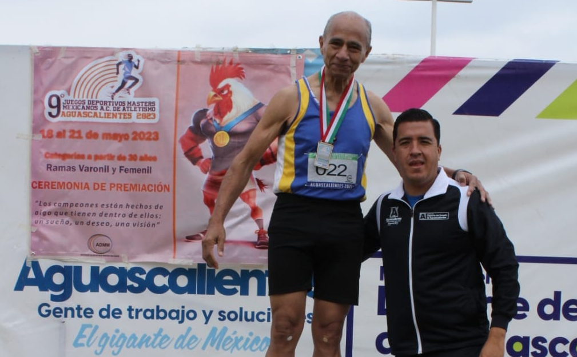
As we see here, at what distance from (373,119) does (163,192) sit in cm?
155

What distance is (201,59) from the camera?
12.5ft

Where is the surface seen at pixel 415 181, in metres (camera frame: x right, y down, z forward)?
(0.47, 0.01, 2.41)

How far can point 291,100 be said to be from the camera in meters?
2.71

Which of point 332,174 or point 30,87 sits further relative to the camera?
point 30,87

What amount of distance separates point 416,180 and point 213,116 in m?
1.73

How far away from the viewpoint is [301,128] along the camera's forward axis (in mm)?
2682

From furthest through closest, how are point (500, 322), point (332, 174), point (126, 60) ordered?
point (126, 60) → point (332, 174) → point (500, 322)

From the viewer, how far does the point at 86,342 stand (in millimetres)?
3871

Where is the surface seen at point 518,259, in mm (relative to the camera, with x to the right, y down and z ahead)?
(1365, 482, 3863)

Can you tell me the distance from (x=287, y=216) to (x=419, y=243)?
0.59m

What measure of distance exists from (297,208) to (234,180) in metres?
0.30

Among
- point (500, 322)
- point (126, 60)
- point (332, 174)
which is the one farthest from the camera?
point (126, 60)

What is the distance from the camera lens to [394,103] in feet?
12.5

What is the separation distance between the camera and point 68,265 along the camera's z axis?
386cm

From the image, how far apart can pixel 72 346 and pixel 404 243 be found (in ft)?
7.83

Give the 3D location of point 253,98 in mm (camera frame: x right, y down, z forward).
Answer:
(-205, -470, 3816)

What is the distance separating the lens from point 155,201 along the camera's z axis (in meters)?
3.84

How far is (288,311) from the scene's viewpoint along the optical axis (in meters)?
2.67

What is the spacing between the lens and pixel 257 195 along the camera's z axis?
3.84 meters

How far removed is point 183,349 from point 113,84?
1621 mm

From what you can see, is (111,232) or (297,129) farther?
(111,232)

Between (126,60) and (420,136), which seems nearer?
(420,136)
